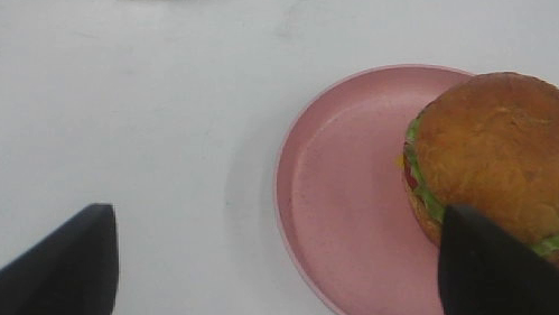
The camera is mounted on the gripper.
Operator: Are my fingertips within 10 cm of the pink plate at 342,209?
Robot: No
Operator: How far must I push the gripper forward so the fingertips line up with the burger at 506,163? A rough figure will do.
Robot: Around 16 cm to go.
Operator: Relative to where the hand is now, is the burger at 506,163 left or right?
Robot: right
